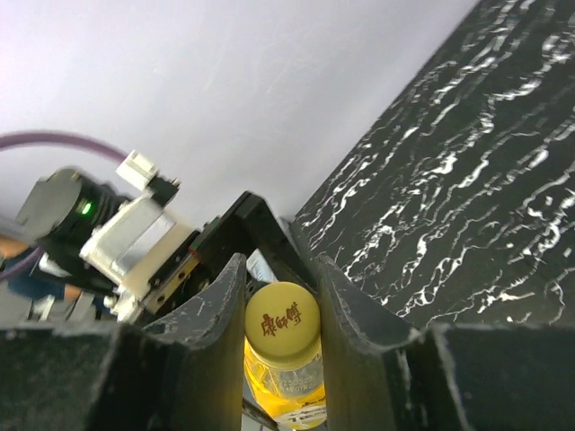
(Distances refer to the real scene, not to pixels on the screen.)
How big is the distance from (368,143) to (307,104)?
15.2 centimetres

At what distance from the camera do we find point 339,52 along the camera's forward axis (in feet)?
2.282

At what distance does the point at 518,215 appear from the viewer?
1.436 ft

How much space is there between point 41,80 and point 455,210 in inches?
28.34

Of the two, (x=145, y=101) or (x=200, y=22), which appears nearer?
(x=200, y=22)

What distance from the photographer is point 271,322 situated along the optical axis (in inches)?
5.08

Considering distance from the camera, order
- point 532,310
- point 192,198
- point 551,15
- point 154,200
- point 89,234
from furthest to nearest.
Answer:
point 192,198
point 551,15
point 532,310
point 89,234
point 154,200

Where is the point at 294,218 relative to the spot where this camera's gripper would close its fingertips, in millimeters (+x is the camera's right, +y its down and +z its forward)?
(9, -21, 704)

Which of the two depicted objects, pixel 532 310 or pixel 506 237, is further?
pixel 506 237

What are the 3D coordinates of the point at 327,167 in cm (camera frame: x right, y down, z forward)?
(8.3, -11.9, 80.8)

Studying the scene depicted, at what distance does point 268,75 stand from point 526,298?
1.863 feet

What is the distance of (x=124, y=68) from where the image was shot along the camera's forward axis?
0.627m

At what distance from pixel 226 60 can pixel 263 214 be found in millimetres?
510

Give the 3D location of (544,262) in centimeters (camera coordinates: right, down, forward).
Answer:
(28.7, 4.9, 39.3)

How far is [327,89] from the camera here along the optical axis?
2.396 feet

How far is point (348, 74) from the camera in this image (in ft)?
2.372

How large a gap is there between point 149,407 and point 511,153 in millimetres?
553

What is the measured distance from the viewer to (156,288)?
0.756ft

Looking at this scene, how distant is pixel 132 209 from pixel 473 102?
0.568 meters

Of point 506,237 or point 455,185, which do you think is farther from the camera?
point 455,185

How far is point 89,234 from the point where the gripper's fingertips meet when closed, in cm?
17.3

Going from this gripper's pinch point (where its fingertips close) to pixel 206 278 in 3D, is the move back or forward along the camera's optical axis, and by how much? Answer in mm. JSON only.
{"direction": "forward", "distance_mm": 115}

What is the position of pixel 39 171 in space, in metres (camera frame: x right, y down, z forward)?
(-0.500, -0.094, 0.690)

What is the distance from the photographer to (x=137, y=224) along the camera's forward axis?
19.1 centimetres

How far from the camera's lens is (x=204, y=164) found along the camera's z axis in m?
0.766

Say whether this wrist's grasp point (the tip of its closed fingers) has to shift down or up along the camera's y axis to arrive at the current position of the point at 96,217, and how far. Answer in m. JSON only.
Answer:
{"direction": "up", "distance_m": 0.020}

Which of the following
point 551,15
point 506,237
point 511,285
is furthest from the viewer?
point 551,15
